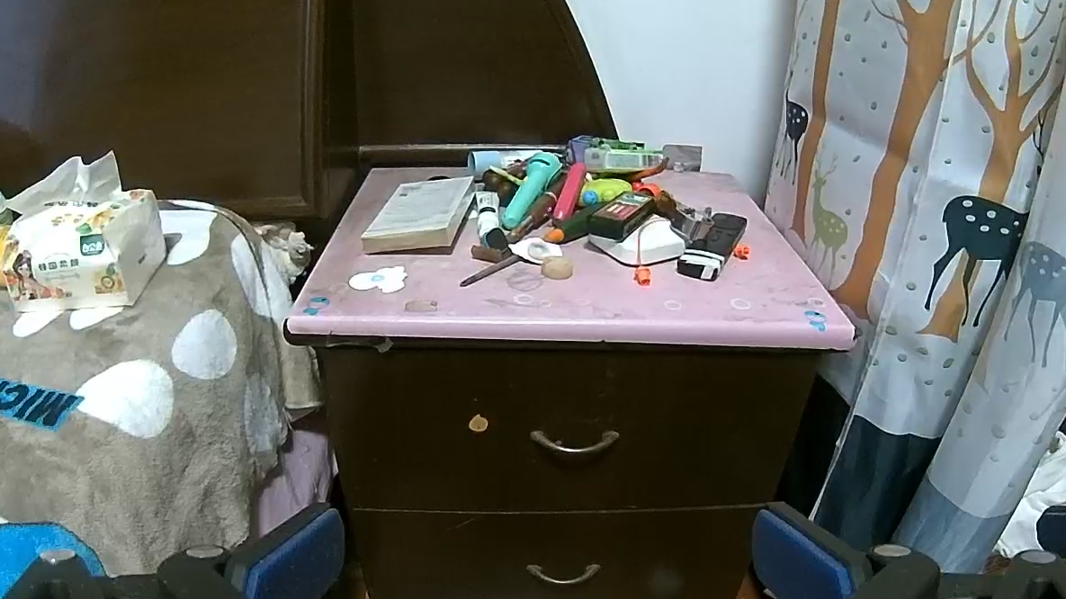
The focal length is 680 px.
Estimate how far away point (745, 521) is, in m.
0.682
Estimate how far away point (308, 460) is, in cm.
64.7
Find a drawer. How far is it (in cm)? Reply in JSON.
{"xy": [497, 424], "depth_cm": 58.5}
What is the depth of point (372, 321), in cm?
51.5
